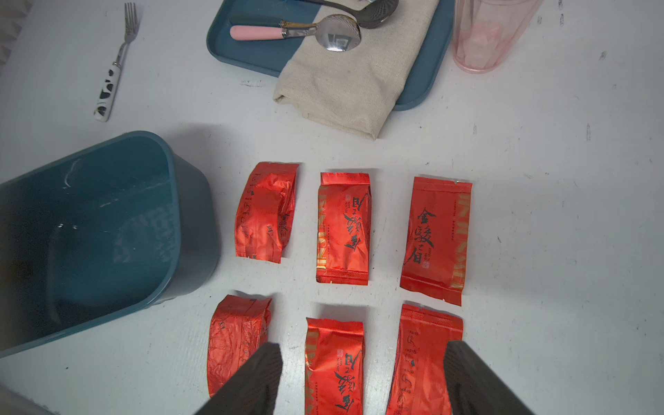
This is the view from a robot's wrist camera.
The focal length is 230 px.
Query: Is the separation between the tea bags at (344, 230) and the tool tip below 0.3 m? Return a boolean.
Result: true
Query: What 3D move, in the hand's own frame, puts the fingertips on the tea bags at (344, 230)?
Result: left by 0.004 m, then down by 0.026 m, then forward by 0.134 m
